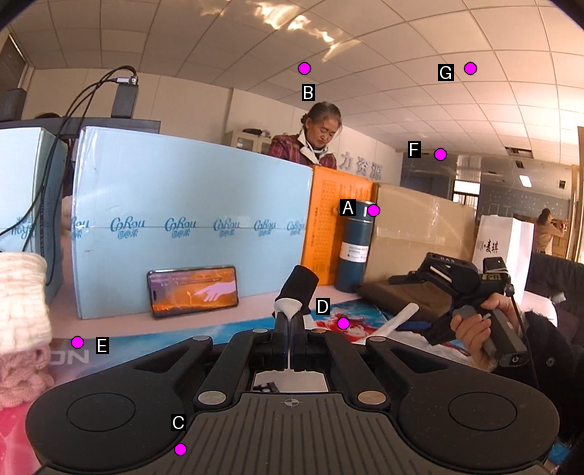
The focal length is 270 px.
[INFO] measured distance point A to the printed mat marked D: 0.3 meters
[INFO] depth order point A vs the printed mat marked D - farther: point A
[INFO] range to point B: 2.9 meters
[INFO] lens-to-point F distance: 5.1 meters
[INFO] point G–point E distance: 3.3 meters
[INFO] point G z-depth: 1.9 meters
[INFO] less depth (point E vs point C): point C
